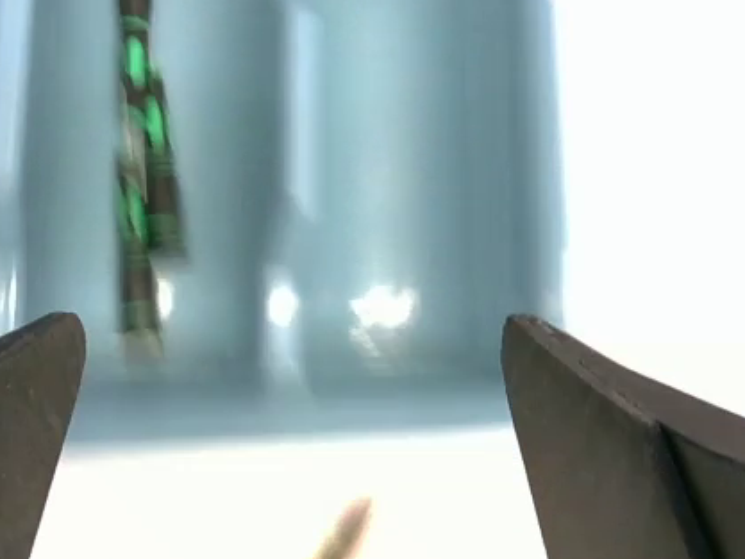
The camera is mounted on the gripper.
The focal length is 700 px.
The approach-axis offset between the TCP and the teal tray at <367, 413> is 4.8 cm.
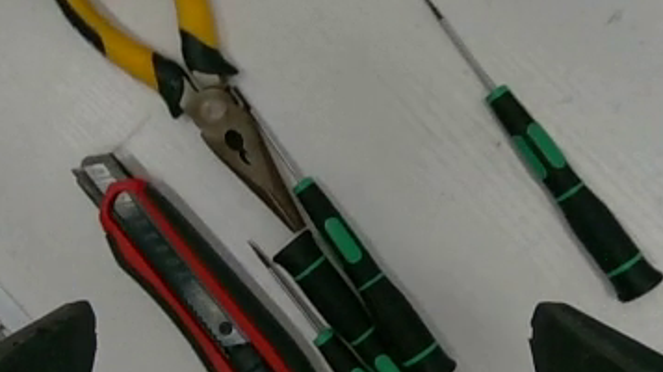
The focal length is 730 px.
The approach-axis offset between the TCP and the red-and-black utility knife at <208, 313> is 8.3 cm.
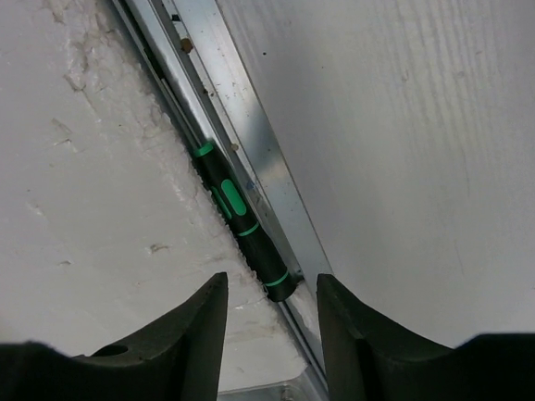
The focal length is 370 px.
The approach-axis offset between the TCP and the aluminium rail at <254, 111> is 5.7 cm.
